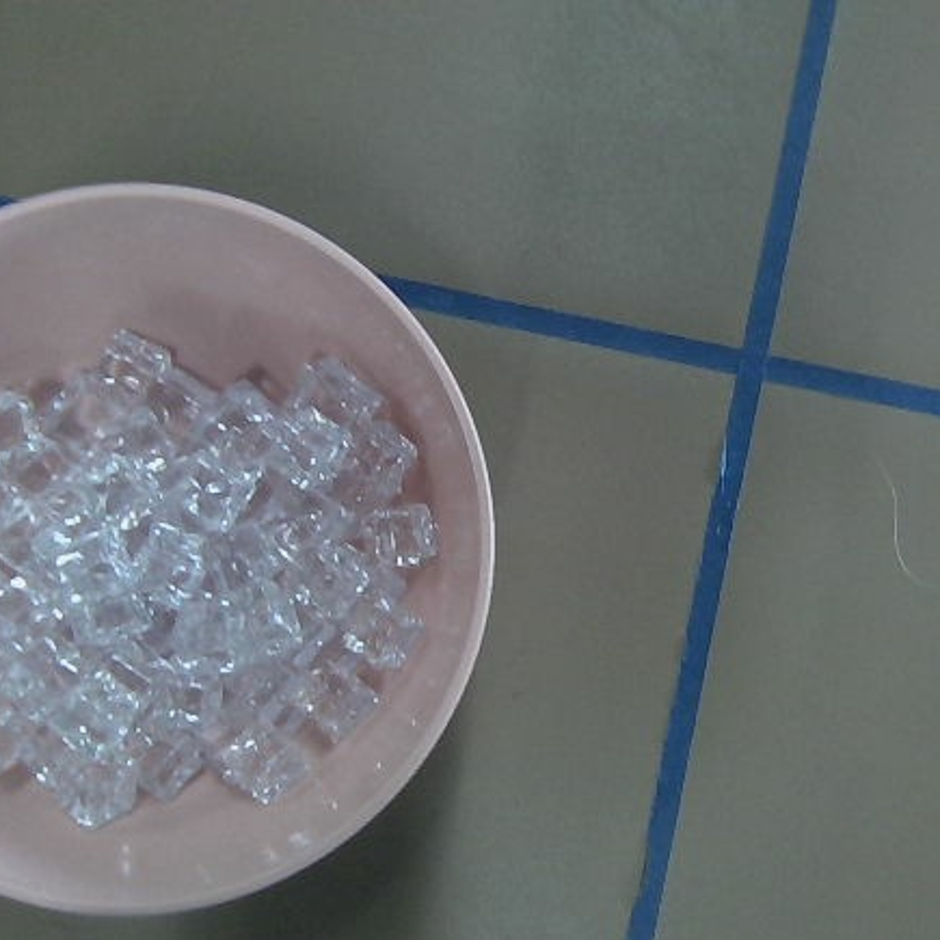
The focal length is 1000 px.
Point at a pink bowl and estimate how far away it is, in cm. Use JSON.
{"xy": [14, 301], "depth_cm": 30.9}
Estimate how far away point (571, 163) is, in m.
0.383
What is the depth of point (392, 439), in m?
0.341
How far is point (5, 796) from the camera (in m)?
0.307
